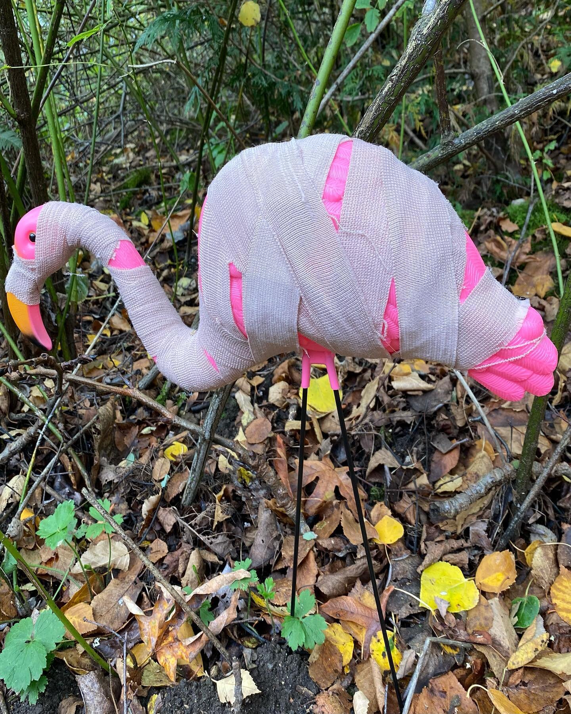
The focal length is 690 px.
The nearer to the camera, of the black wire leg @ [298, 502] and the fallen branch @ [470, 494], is the black wire leg.
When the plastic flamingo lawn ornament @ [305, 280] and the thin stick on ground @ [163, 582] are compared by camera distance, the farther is the thin stick on ground.
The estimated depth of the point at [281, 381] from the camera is 1246 mm.
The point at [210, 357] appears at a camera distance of 709 mm.
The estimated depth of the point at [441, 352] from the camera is 648 mm.
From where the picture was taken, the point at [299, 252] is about 613 mm away.
